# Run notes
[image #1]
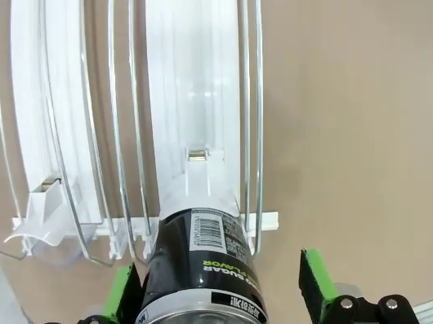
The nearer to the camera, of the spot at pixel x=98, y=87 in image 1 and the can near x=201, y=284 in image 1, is the can near x=201, y=284 in image 1.
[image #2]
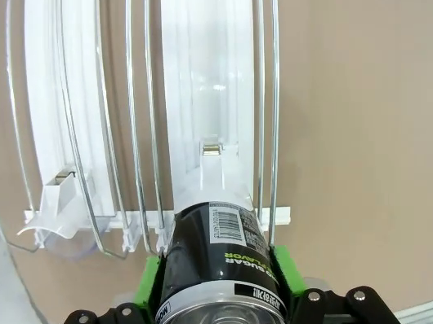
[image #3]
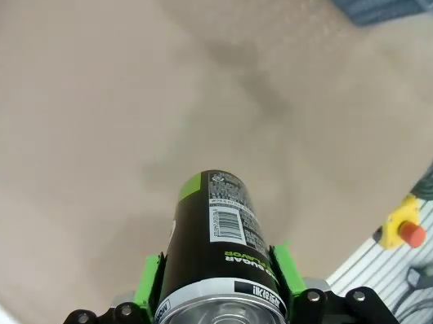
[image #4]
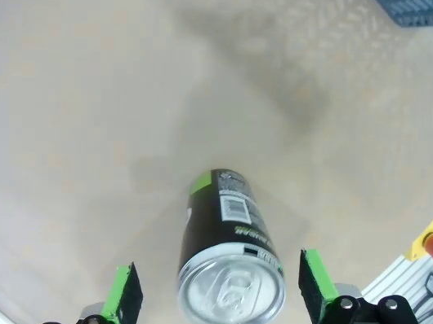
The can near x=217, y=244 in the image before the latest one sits 114 mm from the camera.
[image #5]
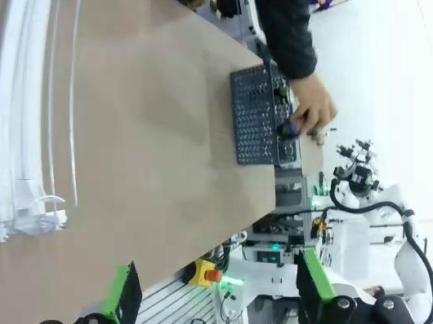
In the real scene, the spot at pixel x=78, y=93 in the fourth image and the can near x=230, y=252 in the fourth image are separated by 188 mm, point to point.
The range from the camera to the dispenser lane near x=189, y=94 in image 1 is 206 mm.
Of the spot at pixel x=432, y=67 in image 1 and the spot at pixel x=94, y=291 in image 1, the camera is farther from the spot at pixel x=94, y=291 in image 1.
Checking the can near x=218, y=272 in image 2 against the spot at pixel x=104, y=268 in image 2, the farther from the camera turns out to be the spot at pixel x=104, y=268 in image 2.
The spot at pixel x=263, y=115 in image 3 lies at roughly 292 mm from the camera.
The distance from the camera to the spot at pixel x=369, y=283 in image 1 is 281 mm.
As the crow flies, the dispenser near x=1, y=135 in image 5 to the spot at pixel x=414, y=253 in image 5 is 1020 mm.
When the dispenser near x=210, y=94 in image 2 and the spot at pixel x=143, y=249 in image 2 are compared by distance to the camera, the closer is the dispenser near x=210, y=94 in image 2.
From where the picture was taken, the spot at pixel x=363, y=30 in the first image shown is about 203 mm away.
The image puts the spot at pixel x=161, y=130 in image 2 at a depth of 220 mm.
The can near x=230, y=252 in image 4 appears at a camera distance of 130 mm.
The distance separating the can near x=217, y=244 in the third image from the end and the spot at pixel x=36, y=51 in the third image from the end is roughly 284 mm.
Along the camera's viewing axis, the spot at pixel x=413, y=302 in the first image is 300 mm out.
